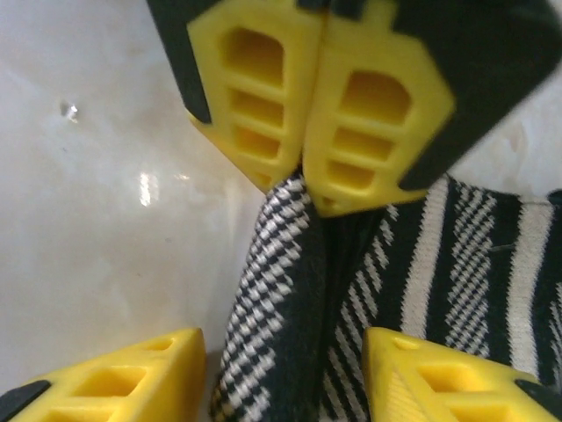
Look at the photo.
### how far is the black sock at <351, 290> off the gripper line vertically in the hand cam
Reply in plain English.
A correction of 0.4 cm up.

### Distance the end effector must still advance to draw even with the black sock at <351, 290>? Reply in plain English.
1.8 cm in the pointing direction.

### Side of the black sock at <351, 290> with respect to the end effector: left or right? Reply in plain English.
Pretty sure it's right.

